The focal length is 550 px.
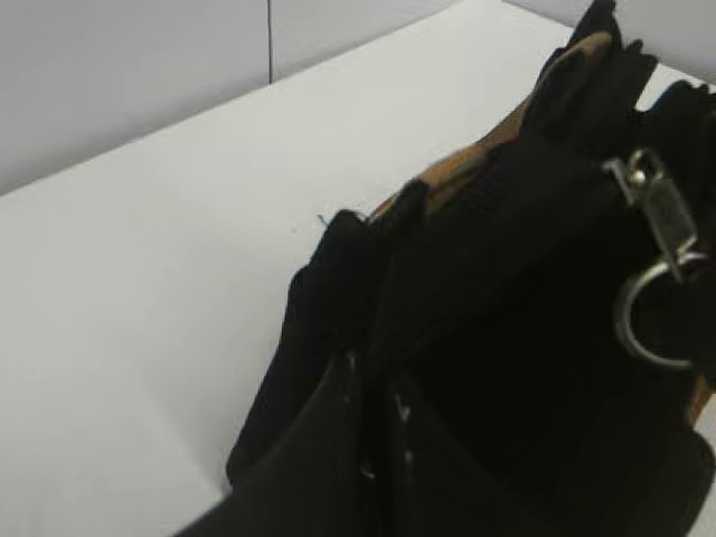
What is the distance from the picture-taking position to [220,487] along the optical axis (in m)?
0.235

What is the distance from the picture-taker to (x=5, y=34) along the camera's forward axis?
0.345 meters

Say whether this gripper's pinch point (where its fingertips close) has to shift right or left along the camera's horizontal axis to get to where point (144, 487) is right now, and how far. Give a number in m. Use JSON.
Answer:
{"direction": "left", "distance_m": 0.090}

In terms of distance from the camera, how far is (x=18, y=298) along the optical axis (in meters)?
0.285

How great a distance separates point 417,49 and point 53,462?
1.687ft

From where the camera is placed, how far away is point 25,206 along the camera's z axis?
0.333 m

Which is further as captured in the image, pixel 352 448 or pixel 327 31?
pixel 327 31

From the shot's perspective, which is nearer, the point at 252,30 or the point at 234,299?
the point at 234,299

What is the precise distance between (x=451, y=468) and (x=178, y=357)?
0.222 m

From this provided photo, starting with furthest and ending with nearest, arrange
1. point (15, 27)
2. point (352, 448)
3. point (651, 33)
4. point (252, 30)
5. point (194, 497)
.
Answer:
point (651, 33) > point (252, 30) > point (15, 27) > point (194, 497) > point (352, 448)

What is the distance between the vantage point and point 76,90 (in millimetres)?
386

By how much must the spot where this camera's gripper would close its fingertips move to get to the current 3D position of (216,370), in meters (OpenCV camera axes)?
(-0.072, 0.027, 0.150)

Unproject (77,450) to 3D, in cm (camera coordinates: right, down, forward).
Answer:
(-11.8, 8.5, 23.5)

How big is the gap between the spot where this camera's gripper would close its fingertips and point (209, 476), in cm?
14.6

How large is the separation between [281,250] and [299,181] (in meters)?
0.076

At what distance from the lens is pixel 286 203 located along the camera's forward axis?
1.238 ft

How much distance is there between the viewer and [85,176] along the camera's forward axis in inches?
14.21

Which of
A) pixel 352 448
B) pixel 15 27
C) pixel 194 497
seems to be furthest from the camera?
pixel 15 27

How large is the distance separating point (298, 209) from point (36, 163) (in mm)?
187

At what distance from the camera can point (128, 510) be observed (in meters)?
0.221

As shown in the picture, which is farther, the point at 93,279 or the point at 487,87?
the point at 487,87

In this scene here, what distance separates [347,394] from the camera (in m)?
0.097

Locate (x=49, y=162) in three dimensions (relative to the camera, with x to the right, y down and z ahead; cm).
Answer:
(-21.9, -6.2, 39.4)

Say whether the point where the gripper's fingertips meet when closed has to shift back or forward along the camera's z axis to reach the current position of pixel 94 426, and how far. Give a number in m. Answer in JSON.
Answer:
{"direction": "forward", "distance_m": 0.122}

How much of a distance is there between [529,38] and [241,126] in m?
0.398

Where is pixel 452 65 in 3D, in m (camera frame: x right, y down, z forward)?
(0.100, -0.195, 0.583)

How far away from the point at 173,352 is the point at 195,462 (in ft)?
0.191
